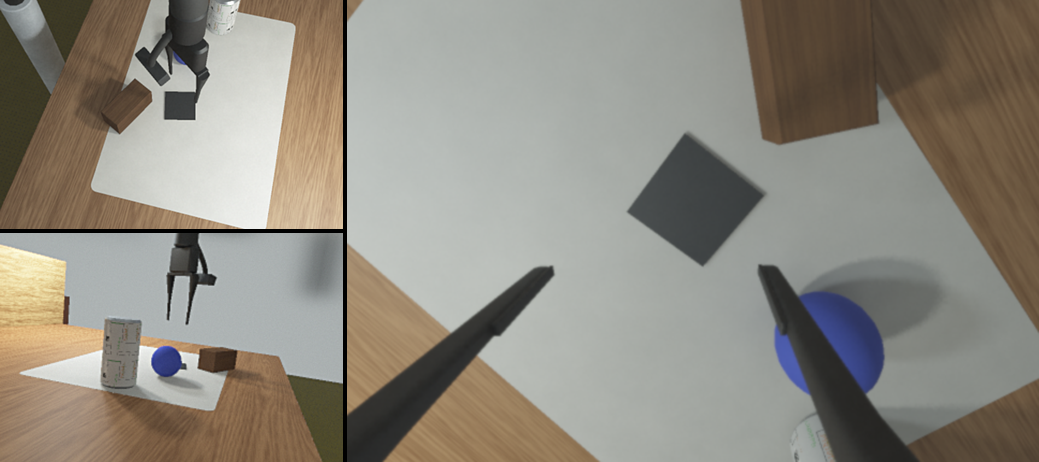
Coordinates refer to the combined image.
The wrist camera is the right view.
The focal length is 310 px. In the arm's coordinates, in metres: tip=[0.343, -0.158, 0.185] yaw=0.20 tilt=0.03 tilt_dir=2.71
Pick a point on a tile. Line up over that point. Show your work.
Tile: pixel (694, 200)
Going straight down, the gripper lands at: (680, 198)
Gap right in the picture ≈ 0.010 m
Gap up in the picture ≈ -0.002 m
Picture right, in the arm's axes = (cos(yaw), sin(yaw)) = (cos(0.20), sin(0.20)) = (0.980, 0.199)
Picture up, in the arm's axes = (-sin(yaw), cos(yaw)) = (-0.199, 0.980)
Move = gap right × picture right + gap up × picture up = 0.010 × (0.980, 0.199) + (-0.002) × (-0.199, 0.980) = (0.010, 0.000) m
Goal = tip + move = (0.343, -0.158) + (0.010, 0.000) = (0.353, -0.158) m
Distance to move = √(0.010² + 0.000²) = 0.010 m
Lined up before moving (within 0.02 m)? 0.010 < 0.02, so yes
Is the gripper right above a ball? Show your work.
Ball: pixel (844, 336)
Going straight down, the gripper lands at: (680, 198)
Gap right in the picture ≈ 0.097 m
Gap up in the picture ≈ -0.069 m
Picture right, in the arm's axes = (cos(yaw), sin(yaw)) = (cos(0.20), sin(0.20)) = (0.980, 0.199)
Picture up, in the arm's axes = (-sin(yaw), cos(yaw)) = (-0.199, 0.980)
Move = gap right × picture right + gap up × picture up = 0.097 × (0.980, 0.199) + (-0.069) × (-0.199, 0.980) = (0.109, -0.048) m
Goal = tip + move = (0.343, -0.158) + (0.109, -0.048) = (0.452, -0.206) m
Distance to move = √(0.109² + (-0.048)²) = 0.119 m
Lined up (within 0.02 m)? 0.119 ≥ 0.02, so no
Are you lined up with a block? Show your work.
Block: pixel (808, 24)
Going straight down, the gripper lands at: (680, 198)
Gap right in the picture ≈ 0.065 m
Gap up in the picture ≈ 0.092 m
Picture right, in the arm's axes = (cos(yaw), sin(yaw)) = (cos(0.20), sin(0.20)) = (0.980, 0.199)
Picture up, in the arm's axes = (-sin(yaw), cos(yaw)) = (-0.199, 0.980)
Move = gap right × picture right + gap up × picture up = 0.065 × (0.980, 0.199) + 0.092 × (-0.199, 0.980) = (0.045, 0.103) m
Goal = tip + move = (0.343, -0.158) + (0.045, 0.103) = (0.388, -0.055) m
Distance to move = √(0.045² + 0.103²) = 0.112 m
Lined up (within 0.02 m)? 0.112 ≥ 0.02, so no
